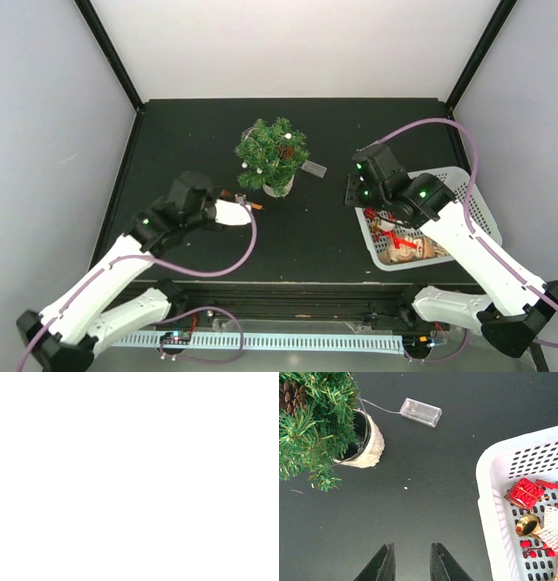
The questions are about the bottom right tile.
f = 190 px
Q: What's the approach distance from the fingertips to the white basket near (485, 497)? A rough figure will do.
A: 12 cm more.
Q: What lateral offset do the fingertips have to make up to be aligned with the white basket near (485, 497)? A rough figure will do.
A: Around 9 cm right.
